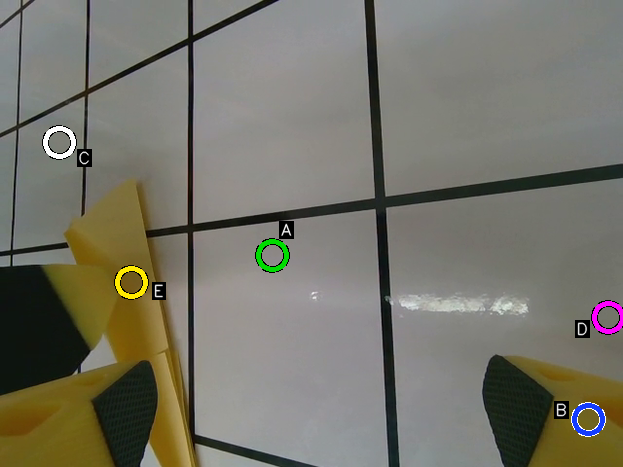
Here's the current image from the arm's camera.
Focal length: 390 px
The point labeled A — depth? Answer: 0.16 metres
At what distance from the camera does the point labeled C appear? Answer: 0.27 metres
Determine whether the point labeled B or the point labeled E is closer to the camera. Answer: The point labeled B
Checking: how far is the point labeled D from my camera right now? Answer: 0.10 metres
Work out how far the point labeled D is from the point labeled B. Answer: 0.06 metres
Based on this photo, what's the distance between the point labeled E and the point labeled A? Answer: 0.10 metres
